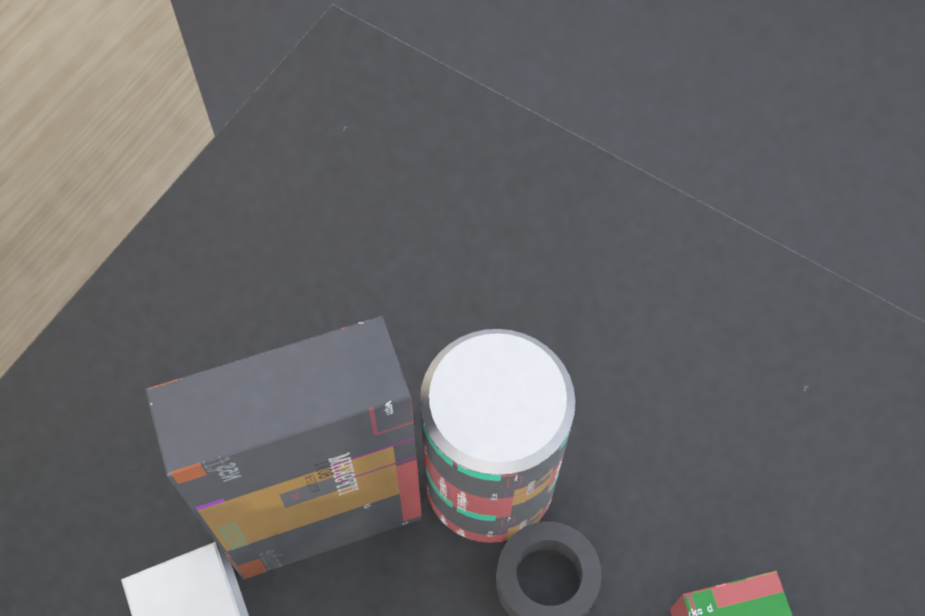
Input: Is point (70, 333) nearer the camera than the can at (494, 432) is? Yes or no?
Output: No
Input: is point (417, 420) nearer to camera compared to the box at (294, 447)
Yes or no?
Output: No
Input: what is distance of point (594, 587) to the camera
Answer in a sentence.
Output: The estimated depth of point (594, 587) from the camera is 56.5 centimeters.
Input: Guess how far point (365, 426) is from the lens. Answer in a sentence.
Output: Seen from the camera, point (365, 426) lies at a depth of 45.3 centimeters.
Input: does the camera sit more than 70 centimeters from point (646, 103)
Yes or no?
Output: Yes
Input: What's the range from the camera to point (294, 509)? Answer in a sentence.
Output: Looking through the camera, point (294, 509) is about 51.3 centimeters away.
Input: Could you estimate how far point (454, 372) is from the camera? Answer in a sentence.
Output: The distance between the lens and point (454, 372) is 50.1 centimeters.
